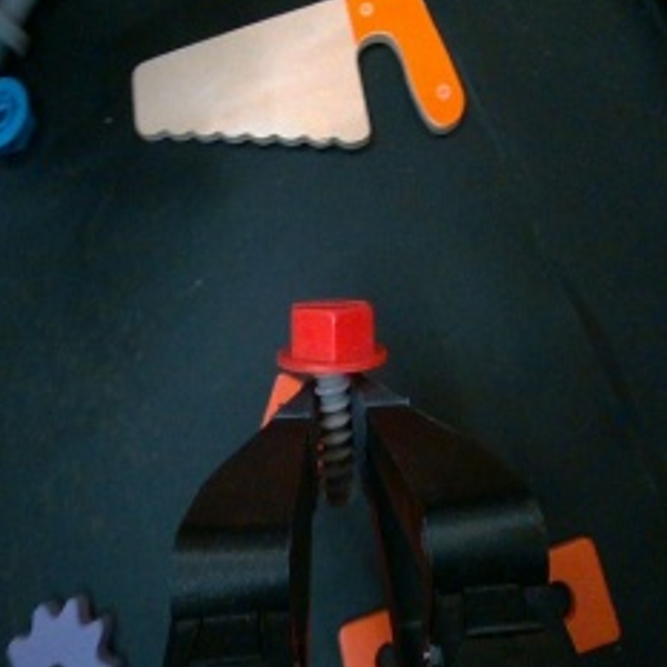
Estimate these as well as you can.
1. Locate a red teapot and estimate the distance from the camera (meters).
I'd need a view that shows the red teapot, and this one doesn't.
